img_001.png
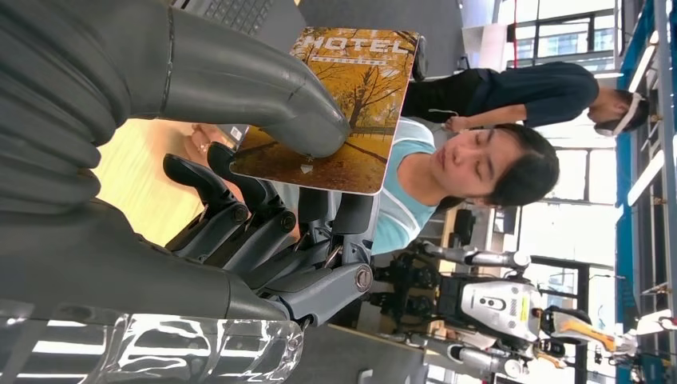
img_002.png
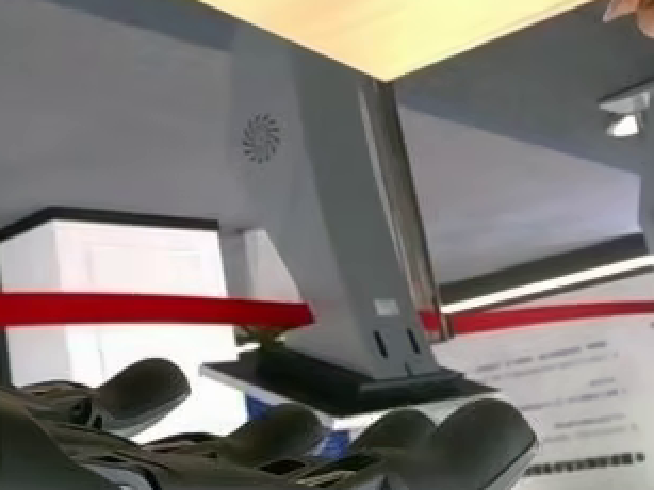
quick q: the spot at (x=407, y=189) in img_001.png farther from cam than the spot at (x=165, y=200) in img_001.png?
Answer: yes
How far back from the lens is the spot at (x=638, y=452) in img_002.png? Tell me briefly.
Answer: It's 309.7 inches away.
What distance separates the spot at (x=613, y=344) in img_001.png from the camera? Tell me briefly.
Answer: 53.9 inches from the camera.
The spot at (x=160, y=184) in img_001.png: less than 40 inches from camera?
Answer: yes
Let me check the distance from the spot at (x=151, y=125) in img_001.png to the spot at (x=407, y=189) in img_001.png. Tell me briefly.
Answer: It comes to 21.1 inches.
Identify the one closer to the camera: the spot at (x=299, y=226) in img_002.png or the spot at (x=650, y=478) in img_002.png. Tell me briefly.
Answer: the spot at (x=299, y=226) in img_002.png
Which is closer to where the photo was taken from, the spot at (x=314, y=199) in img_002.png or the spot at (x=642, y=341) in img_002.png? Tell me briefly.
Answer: the spot at (x=314, y=199) in img_002.png
